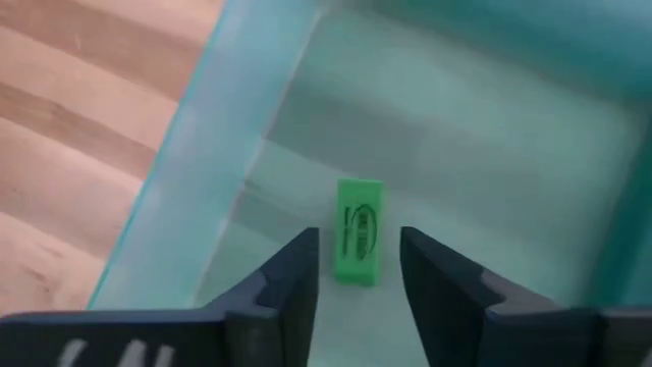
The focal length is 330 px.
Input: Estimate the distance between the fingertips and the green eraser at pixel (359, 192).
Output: 4.8 cm
